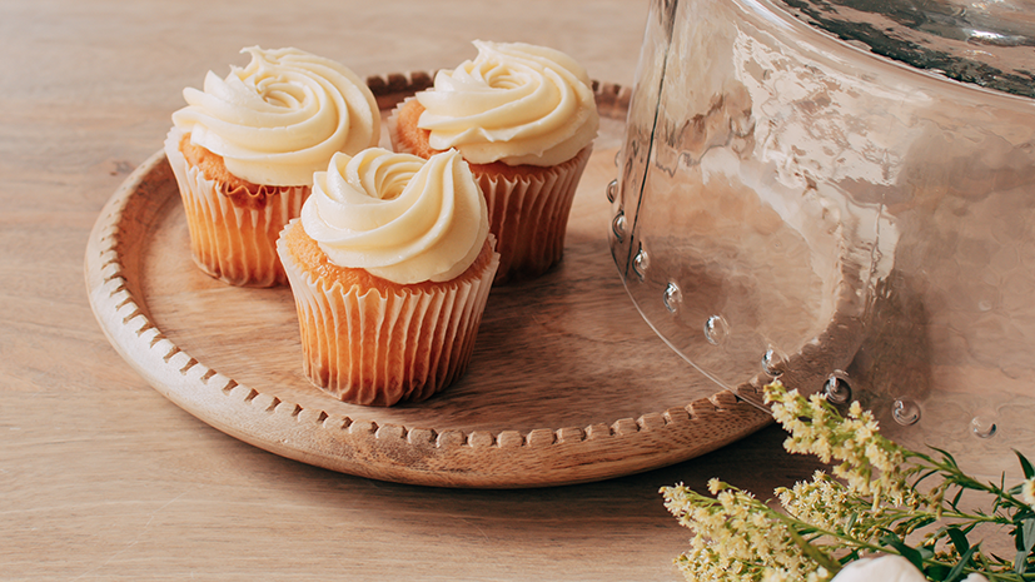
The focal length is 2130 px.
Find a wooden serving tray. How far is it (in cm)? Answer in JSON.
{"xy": [463, 436], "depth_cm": 67.5}
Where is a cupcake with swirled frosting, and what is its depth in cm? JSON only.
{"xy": [388, 274], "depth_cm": 68.5}
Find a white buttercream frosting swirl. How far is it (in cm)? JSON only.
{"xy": [282, 115], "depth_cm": 72.8}
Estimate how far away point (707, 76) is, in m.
0.70
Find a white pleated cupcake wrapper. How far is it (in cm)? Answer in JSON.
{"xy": [386, 334], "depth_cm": 68.1}
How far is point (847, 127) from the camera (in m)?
0.66
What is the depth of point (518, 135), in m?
0.74
